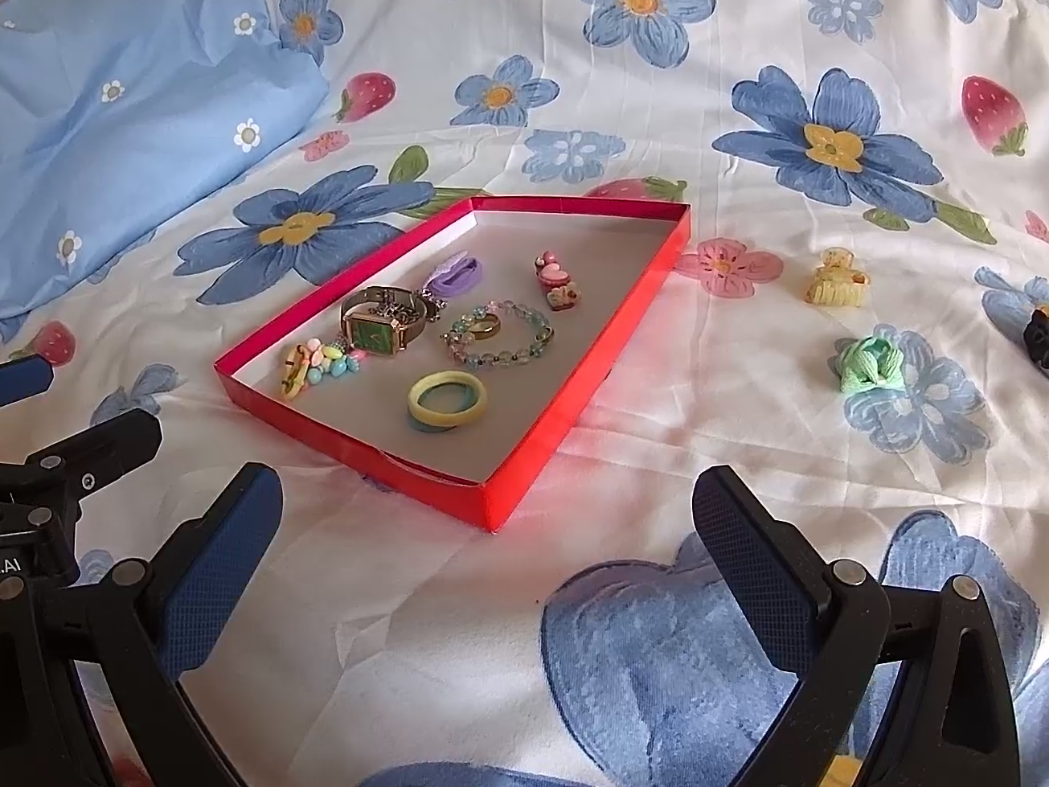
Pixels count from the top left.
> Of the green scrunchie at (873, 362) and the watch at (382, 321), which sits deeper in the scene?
watch
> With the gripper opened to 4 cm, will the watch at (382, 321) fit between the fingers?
No
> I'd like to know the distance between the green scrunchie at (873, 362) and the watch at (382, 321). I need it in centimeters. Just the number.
27.9
